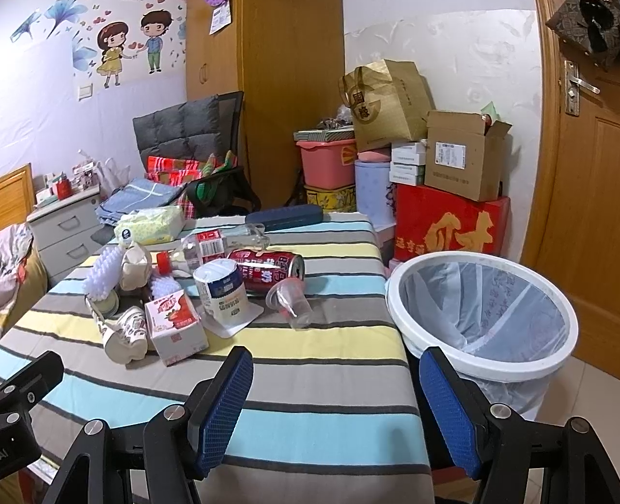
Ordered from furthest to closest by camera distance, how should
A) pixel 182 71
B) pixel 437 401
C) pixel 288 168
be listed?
pixel 182 71
pixel 288 168
pixel 437 401

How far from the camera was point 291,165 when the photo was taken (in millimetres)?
1269

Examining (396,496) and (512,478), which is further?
(396,496)

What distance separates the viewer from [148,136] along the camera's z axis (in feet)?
3.177

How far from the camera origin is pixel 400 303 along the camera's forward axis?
0.962 feet

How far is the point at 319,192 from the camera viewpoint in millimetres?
1235

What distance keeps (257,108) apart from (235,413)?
118.5cm

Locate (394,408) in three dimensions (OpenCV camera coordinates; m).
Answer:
(0.061, 0.114, 0.190)

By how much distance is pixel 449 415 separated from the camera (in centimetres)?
7.5

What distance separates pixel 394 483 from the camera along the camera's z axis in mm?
136

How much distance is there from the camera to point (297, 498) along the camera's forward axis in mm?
133

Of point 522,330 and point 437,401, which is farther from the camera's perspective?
point 522,330

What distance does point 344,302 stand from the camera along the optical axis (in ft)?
1.051

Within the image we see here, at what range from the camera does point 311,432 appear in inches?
7.04

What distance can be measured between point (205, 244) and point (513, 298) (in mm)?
432

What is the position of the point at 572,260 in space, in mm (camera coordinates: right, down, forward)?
(833, 5, 678)

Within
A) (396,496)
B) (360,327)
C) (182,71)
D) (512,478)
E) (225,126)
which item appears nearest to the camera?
(512,478)

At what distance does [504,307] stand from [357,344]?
0.271 m

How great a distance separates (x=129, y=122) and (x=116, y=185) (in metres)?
0.411

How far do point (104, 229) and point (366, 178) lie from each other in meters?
0.973

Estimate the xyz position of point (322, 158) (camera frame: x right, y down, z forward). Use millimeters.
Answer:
(47, -369, 1141)

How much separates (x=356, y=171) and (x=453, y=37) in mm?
682

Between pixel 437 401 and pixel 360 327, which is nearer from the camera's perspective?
pixel 437 401
